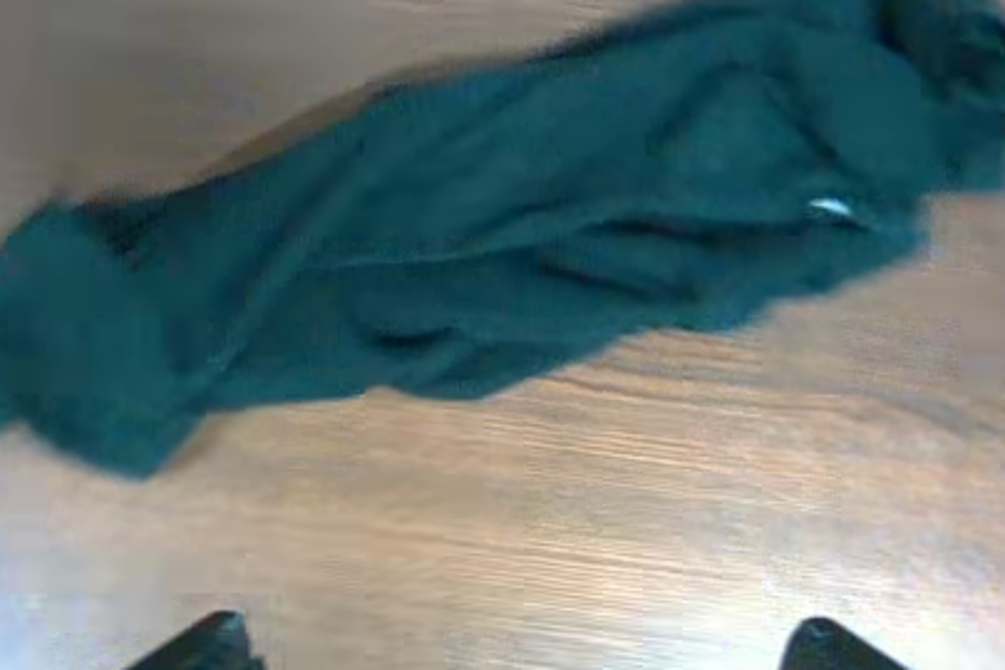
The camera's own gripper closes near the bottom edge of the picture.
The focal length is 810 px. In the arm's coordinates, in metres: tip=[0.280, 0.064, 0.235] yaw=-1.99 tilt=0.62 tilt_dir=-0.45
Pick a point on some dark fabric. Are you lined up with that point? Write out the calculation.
Dark fabric: pixel (663, 177)
Going straight down, the gripper lands at: (507, 559)
Offset right in the image ≈ 0.064 m
Offset up in the image ≈ 0.159 m
Image right, in the arm's axes = (cos(yaw), sin(yaw)) = (cos(-1.99), sin(-1.99)) = (-0.407, -0.913)
Image up, in the arm's axes = (-sin(yaw), cos(yaw)) = (0.913, -0.407)
Move = offset right · image right + offset up · image up = 0.064 · (-0.407, -0.913) + 0.159 · (0.913, -0.407) = (0.119, -0.123) m
Target = tip + move = (0.280, 0.064) + (0.119, -0.123) = (0.399, -0.059) m
Length of the move = √(0.119² + (-0.123)²) = 0.171 m
Lined up (within 0.02 m)? 0.171 ≥ 0.02, so no
